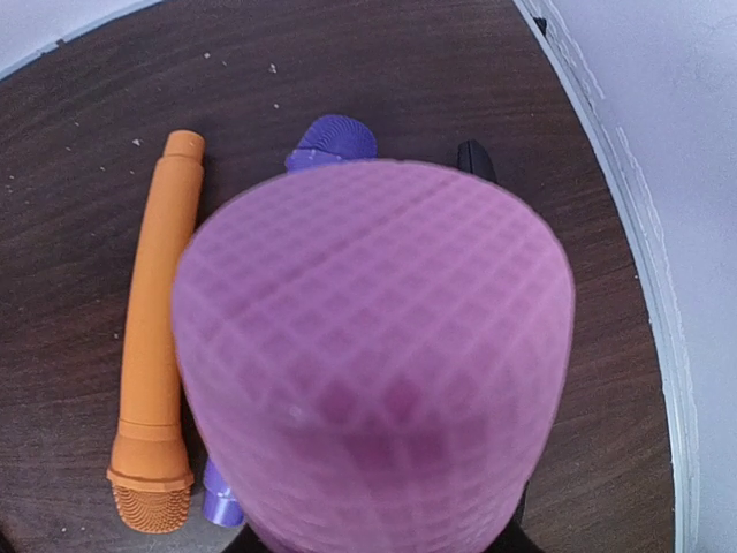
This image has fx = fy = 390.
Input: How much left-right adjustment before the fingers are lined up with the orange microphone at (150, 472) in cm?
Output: 11.5 cm to the left, more or less.
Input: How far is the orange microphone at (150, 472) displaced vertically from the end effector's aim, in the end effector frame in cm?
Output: About 6.9 cm down.
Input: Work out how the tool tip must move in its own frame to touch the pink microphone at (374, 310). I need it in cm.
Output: Approximately 0.2 cm to the left, 6.2 cm up and 1.8 cm back.
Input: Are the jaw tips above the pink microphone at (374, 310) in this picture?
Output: No.
